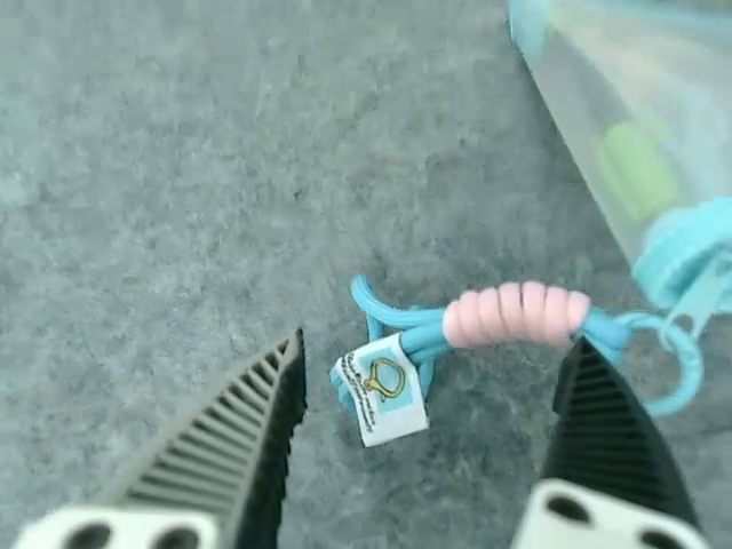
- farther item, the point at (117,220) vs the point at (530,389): the point at (117,220)
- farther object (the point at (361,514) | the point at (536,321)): the point at (361,514)
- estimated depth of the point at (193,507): 7.9 cm
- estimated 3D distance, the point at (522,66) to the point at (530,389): 14.7 cm
